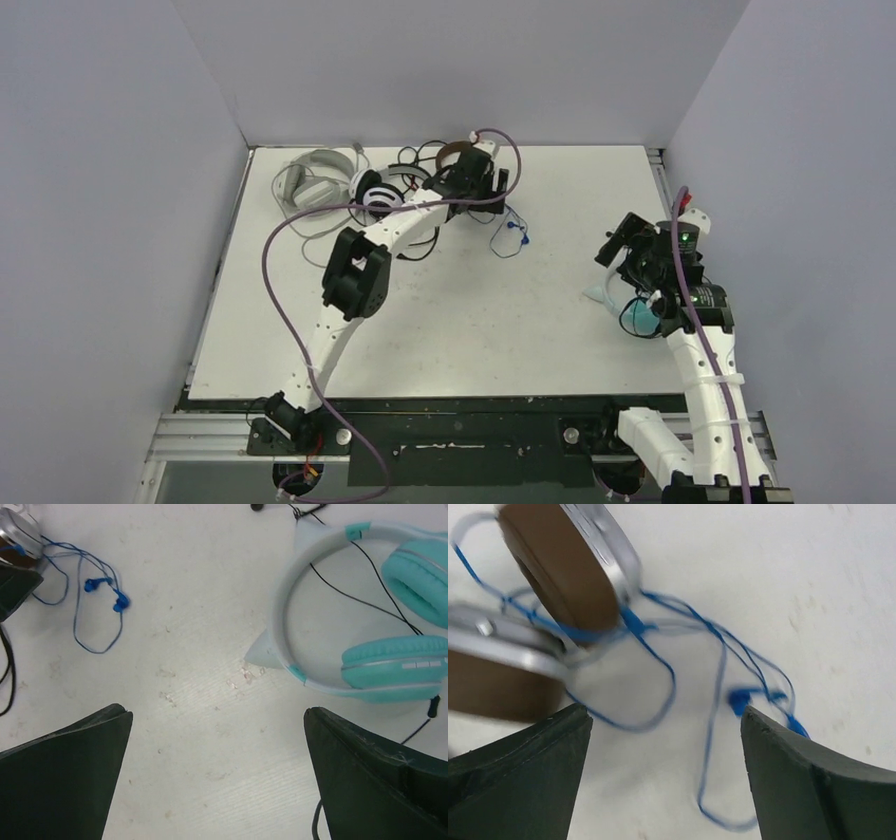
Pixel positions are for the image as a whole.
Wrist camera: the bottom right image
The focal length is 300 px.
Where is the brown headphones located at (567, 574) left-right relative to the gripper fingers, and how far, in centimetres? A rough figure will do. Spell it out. Left four centimetres
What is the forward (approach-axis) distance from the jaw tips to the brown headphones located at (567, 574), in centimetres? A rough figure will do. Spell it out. Three centimetres
